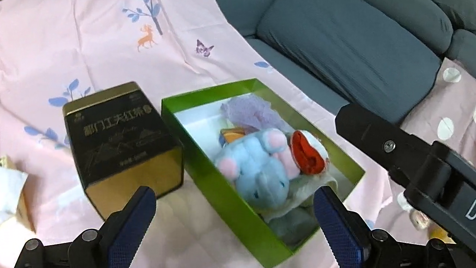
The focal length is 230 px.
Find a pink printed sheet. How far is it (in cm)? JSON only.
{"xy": [86, 33], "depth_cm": 46.3}
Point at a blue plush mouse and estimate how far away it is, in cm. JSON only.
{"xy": [247, 161], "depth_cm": 25.5}
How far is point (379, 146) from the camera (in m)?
0.082
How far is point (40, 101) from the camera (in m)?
0.337
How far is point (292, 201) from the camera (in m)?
0.268
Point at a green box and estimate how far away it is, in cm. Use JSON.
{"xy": [248, 227], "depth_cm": 22.9}
